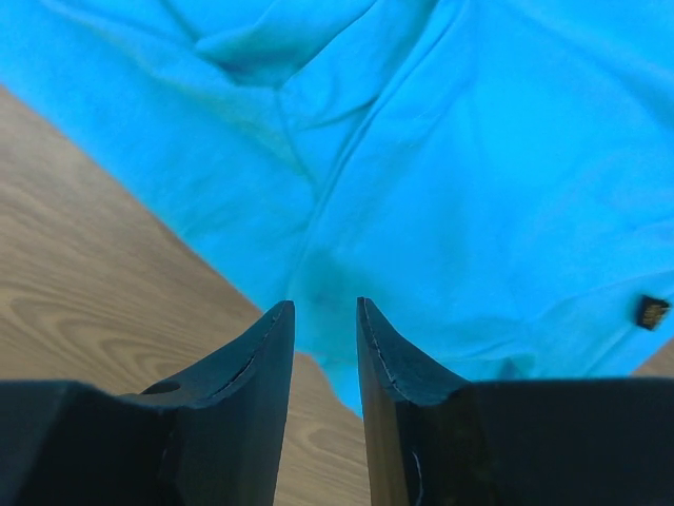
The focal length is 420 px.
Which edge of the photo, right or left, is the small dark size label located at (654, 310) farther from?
Left.
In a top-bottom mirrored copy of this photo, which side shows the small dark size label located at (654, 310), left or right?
Right.
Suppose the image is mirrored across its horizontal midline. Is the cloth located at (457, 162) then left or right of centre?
Right.
